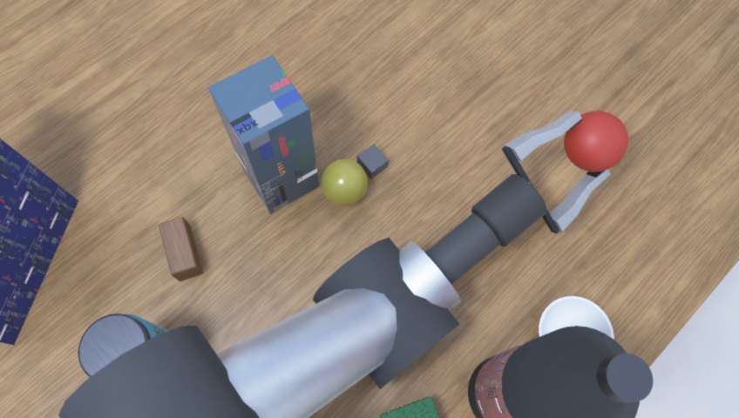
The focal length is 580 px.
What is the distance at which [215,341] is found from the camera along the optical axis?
675mm

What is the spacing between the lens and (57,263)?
69.9 cm

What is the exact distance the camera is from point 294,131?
0.57 m

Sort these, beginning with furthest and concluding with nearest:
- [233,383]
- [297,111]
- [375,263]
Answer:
1. [375,263]
2. [297,111]
3. [233,383]

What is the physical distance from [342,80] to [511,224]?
32.4 cm

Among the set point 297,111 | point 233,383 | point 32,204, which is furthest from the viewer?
point 32,204

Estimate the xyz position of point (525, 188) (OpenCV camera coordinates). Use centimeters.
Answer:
(16.5, -2.2, 61.7)

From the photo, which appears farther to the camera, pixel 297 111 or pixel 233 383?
pixel 297 111

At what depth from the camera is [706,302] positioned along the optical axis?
1.46 m

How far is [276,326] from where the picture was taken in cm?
50.6

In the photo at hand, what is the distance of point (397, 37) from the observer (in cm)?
82.3

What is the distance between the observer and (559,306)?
688 mm

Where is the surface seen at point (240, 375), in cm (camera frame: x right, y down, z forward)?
(-9.6, 12.3, 43.2)

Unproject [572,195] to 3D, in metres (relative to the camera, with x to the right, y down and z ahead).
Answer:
(0.232, -0.015, 0.665)

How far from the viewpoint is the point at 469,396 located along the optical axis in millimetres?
657

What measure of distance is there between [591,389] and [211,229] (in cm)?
48.3

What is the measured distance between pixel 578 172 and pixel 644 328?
0.685 feet

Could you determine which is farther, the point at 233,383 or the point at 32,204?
the point at 32,204

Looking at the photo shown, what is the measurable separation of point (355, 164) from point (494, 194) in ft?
0.57

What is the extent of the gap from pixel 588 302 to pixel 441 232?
0.19 meters

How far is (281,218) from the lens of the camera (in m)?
0.73

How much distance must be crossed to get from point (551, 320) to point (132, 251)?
0.51 meters
